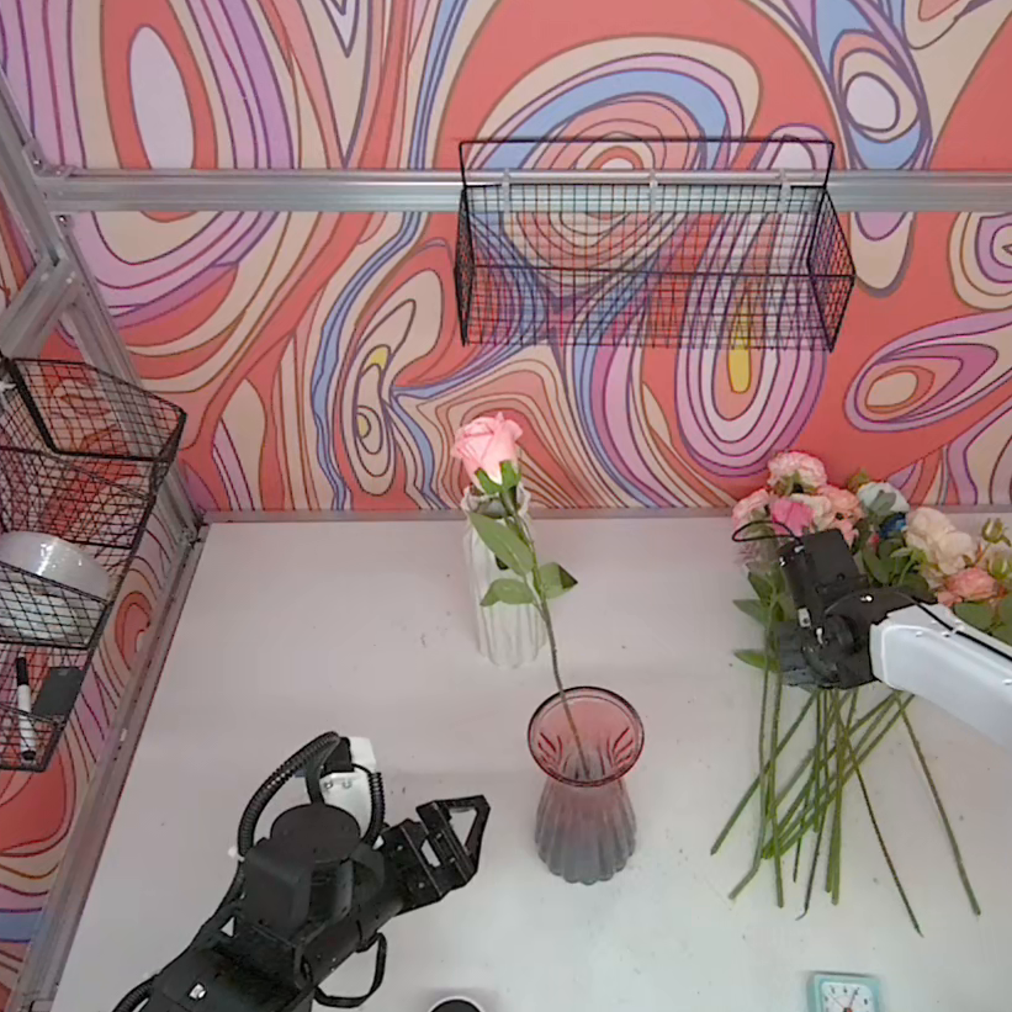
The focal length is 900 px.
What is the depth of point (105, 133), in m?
0.887
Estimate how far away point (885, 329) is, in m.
1.081
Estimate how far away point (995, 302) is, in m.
1.060
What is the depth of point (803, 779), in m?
0.977
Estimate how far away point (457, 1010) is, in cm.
77.3
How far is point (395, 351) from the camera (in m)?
1.090
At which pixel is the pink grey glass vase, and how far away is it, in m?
(584, 742), 0.820 m
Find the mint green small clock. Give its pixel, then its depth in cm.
(847, 1008), 80.9 cm
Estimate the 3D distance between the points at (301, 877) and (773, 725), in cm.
59.7
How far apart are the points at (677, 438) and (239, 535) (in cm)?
62.2
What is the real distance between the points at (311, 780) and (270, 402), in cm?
64.8
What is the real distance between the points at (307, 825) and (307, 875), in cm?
3.9
